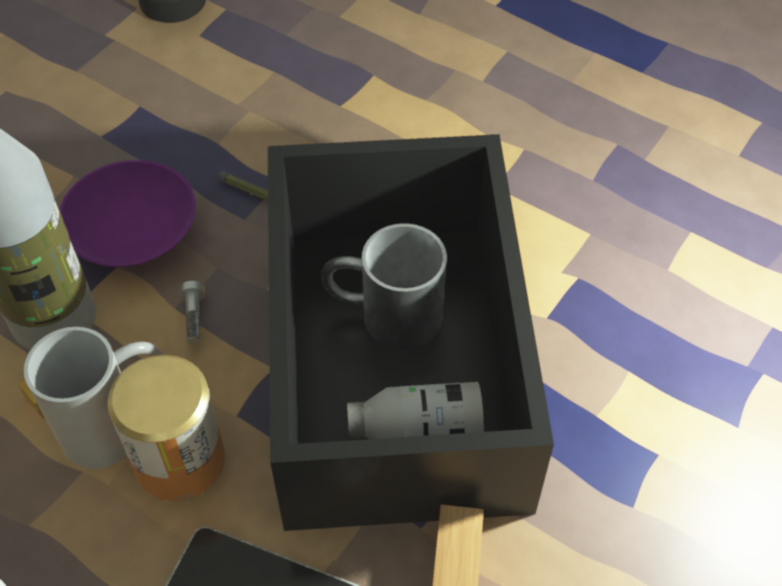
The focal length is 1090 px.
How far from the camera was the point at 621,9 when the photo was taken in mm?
1218

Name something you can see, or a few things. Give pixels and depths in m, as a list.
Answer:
- bolt (192,300): 0.970 m
- mug (73,375): 0.888 m

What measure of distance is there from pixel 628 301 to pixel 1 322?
56.3 centimetres

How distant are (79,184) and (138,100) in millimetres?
147

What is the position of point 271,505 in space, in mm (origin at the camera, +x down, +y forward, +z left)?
(170, 875, 96)

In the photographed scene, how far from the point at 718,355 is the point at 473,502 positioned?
27.2 cm

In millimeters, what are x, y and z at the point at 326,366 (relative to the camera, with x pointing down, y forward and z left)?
(64, 947, 56)

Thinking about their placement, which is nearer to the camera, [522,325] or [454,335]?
[522,325]

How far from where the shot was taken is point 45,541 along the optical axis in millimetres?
858

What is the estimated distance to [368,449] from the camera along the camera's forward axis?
77.1cm

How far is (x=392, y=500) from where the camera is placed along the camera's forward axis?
0.830 m

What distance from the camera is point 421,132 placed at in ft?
3.642

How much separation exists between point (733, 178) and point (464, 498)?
455 millimetres

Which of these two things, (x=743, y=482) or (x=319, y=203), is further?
(x=319, y=203)

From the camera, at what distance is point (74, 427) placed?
0.837 meters

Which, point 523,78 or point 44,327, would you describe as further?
point 523,78

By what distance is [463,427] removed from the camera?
86.7cm

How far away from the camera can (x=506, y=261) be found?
866 mm
